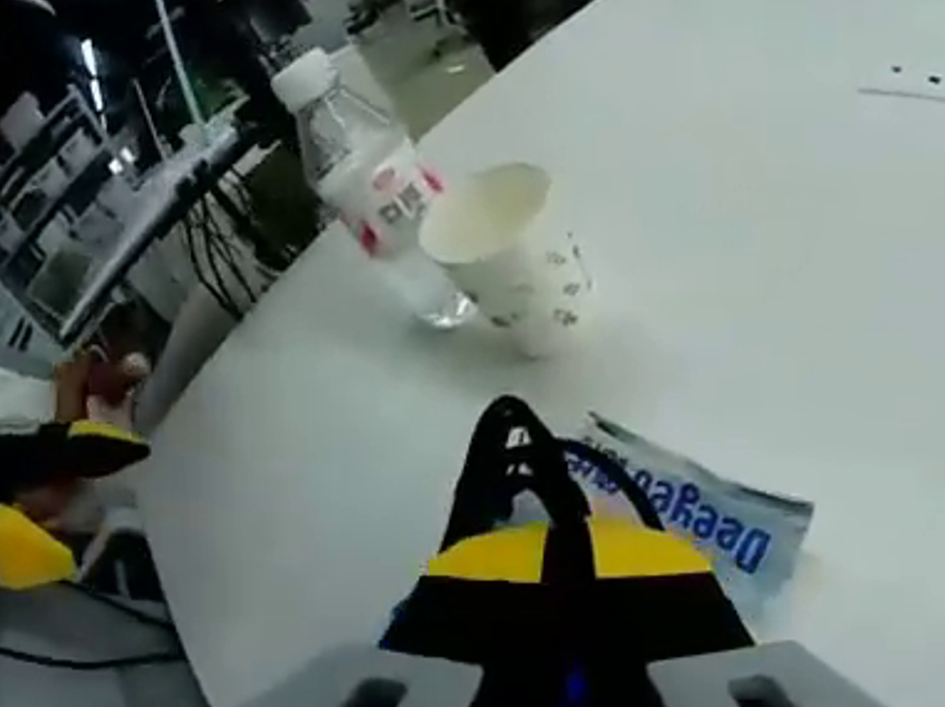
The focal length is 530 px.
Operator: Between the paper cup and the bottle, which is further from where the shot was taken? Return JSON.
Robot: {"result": "bottle"}
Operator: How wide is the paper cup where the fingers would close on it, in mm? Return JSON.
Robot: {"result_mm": 50}
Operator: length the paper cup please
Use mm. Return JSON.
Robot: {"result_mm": 94}
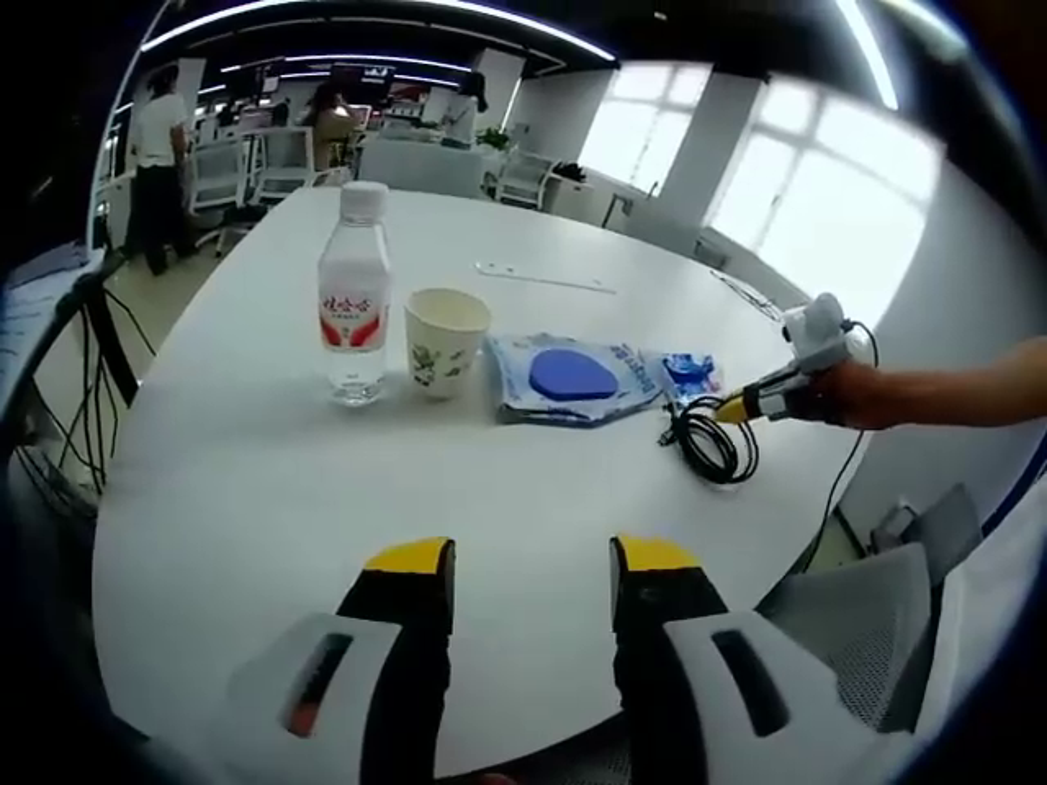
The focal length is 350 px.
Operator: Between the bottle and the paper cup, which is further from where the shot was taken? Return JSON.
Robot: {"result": "paper cup"}
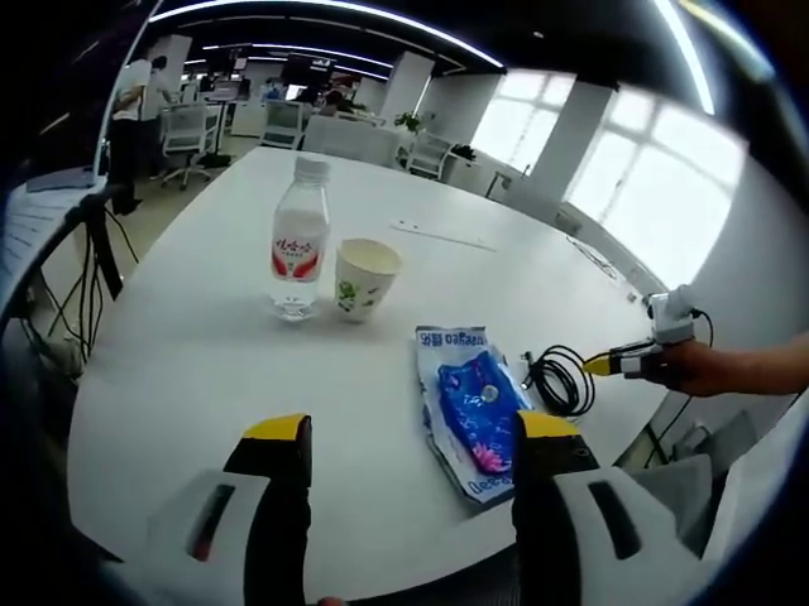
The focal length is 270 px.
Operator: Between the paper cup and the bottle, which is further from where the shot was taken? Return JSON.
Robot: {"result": "paper cup"}
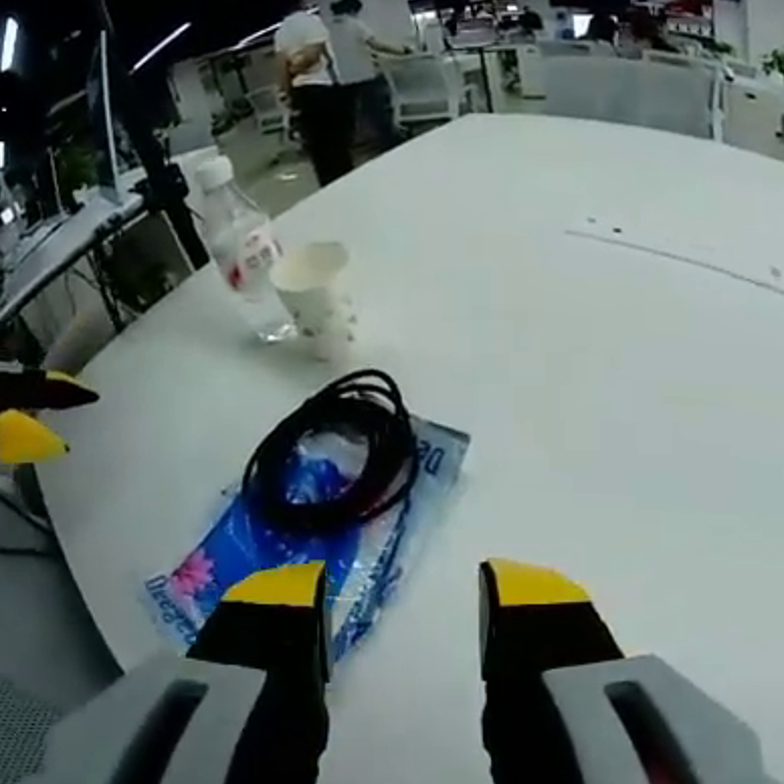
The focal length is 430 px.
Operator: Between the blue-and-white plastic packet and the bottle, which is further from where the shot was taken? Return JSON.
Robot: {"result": "bottle"}
